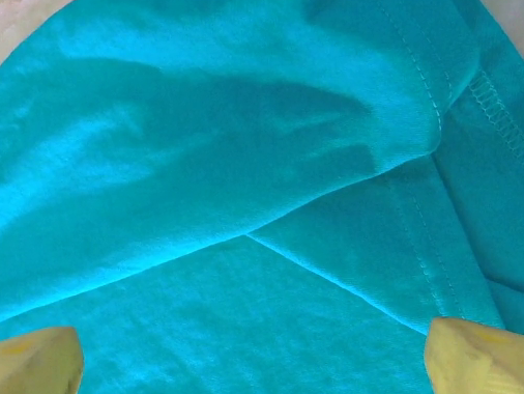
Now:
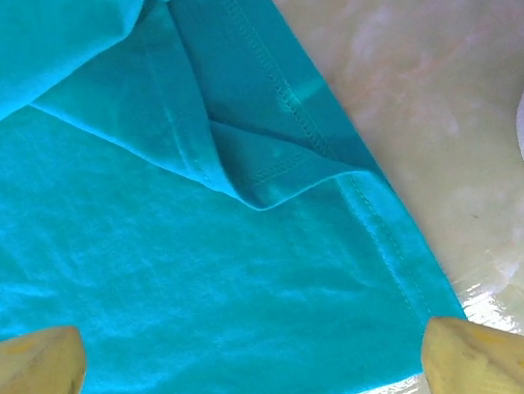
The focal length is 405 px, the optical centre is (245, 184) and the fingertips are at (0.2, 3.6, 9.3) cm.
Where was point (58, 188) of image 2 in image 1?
[268, 325]
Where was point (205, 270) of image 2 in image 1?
out of view
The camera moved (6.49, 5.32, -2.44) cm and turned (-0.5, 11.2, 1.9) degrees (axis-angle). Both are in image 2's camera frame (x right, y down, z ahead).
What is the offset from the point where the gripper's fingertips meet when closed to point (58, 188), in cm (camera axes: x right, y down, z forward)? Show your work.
Match in image 1: (268, 325)
Lens distortion: small
With the camera's turn undone = (268, 325) rotated by (0.5, -11.2, -1.9) degrees = (193, 322)
Disparity in x = 193 - 58 = 135 px
Pixels from centre = 193 - 245 = -52 px
Depth = (focal length * move right - pixels from centre * move ahead) / disparity = (405 * 6.49 - (-52) * (-2.44)) / 135 = (2628.45 - 126.88) / 135 = 2501.57 / 135 = 18.5 cm
Right of the camera = (x - centre x) * depth / focal length = (58 - 245) * 18.5 / 405 = -8.5 cm
Down from the camera = (y - centre y) * depth / focal length = (188 - 184) * 18.5 / 405 = 0.2 cm
From the fingertips = (right, down, depth) - fingertips = (-8.5, 0.2, 18.5) - (0.2, 3.6, 9.3) = (-8.7, -3.4, 9.2) cm
Between the fingers? no
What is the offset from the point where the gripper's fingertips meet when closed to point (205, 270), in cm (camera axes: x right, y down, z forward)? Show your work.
Match in image 1: out of view, so can't triangulate
Estimated depth ~ 17.1 cm
Right of the camera = (x - centre x) * depth / focal length = (205 - 245) * 17.1 / 405 = -1.7 cm
Down from the camera = (y - centre y) * depth / focal length = (270 - 184) * 17.1 / 405 = 3.6 cm
From the fingertips = (right, down, depth) - fingertips = (-1.7, 3.6, 17.1) - (0.2, 3.6, 9.3) = (-1.9, 0.0, 7.8) cm
Between the fingers? no
